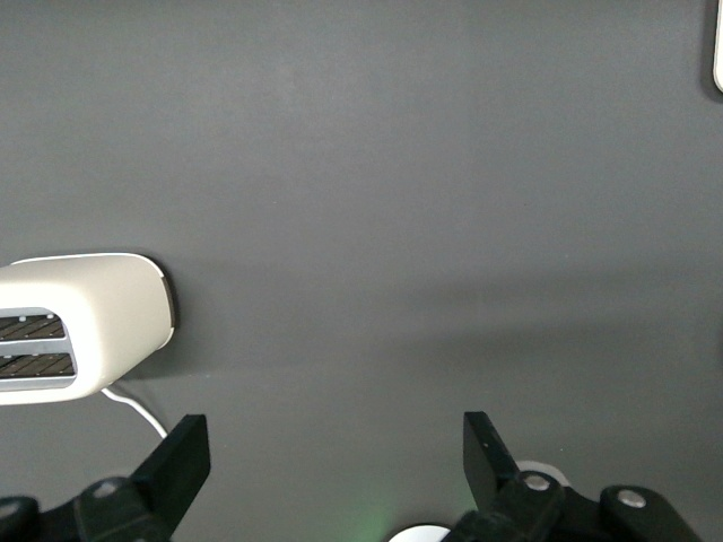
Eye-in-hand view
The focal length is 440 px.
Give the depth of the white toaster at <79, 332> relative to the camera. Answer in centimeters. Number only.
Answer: 43.4
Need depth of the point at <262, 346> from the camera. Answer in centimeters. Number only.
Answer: 59.8
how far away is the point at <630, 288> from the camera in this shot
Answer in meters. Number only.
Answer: 0.548
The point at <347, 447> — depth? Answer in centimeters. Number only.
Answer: 62.9
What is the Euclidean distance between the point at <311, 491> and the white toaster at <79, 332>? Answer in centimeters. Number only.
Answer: 40.0
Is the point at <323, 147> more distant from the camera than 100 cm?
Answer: nope
